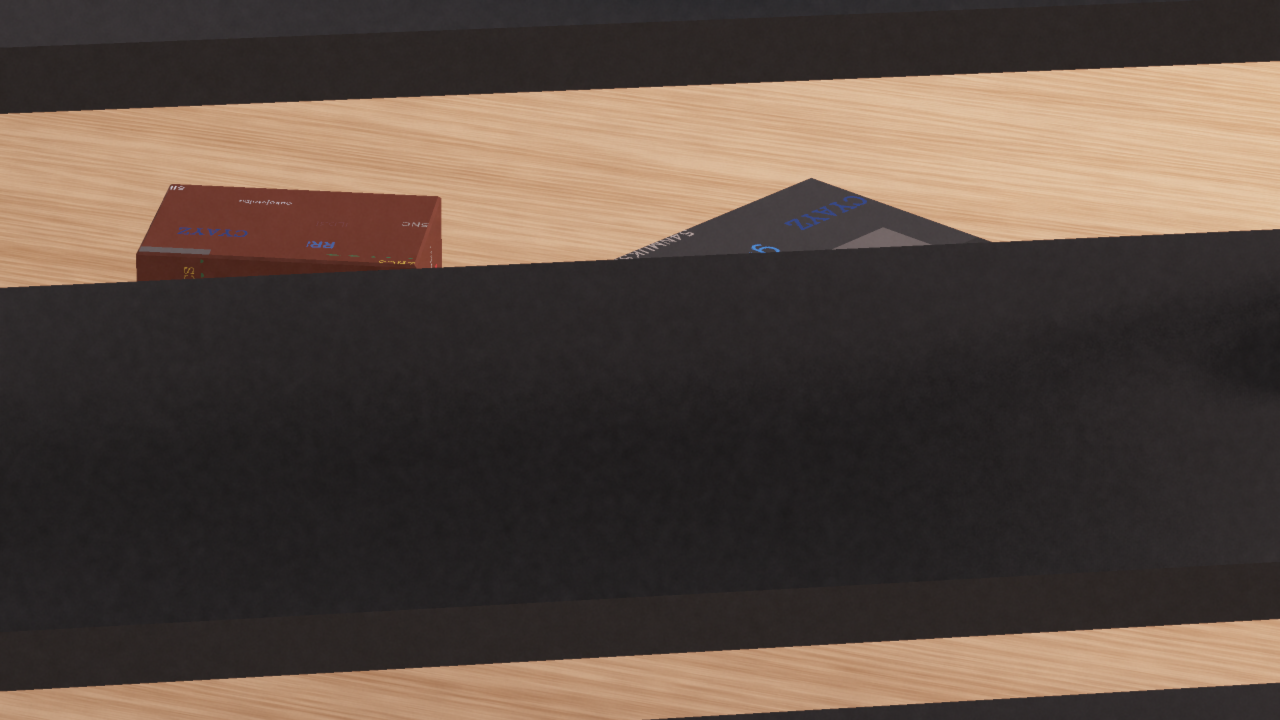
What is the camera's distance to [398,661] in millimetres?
1016

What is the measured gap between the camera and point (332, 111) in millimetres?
1664

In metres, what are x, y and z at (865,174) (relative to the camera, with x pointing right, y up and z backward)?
(0.077, 0.063, -1.616)

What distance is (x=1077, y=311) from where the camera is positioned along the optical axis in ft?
3.79

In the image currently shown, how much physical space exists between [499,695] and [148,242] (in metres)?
0.18

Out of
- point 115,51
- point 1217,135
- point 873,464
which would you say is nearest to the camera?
point 115,51

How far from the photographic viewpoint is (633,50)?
0.96 metres

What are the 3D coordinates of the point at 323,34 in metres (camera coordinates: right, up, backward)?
(-0.064, 0.065, -0.954)

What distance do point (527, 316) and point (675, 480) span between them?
9.6 cm

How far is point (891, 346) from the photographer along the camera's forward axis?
1.14 meters

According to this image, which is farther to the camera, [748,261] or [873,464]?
[748,261]

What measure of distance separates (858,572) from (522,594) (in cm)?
7.3

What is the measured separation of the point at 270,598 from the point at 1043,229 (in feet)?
1.99

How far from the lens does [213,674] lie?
101.1 centimetres

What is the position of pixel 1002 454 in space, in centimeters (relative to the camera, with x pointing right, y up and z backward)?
(8.3, -2.2, -108.3)

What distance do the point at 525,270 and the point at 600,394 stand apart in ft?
0.24

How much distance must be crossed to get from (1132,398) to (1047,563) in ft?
0.29

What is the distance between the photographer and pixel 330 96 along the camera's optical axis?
37.79 inches

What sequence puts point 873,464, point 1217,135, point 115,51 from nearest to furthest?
point 115,51 < point 873,464 < point 1217,135

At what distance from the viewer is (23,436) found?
1.09 m

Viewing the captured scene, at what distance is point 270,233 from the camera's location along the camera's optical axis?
136.7 centimetres

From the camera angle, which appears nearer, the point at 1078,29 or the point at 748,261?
the point at 1078,29
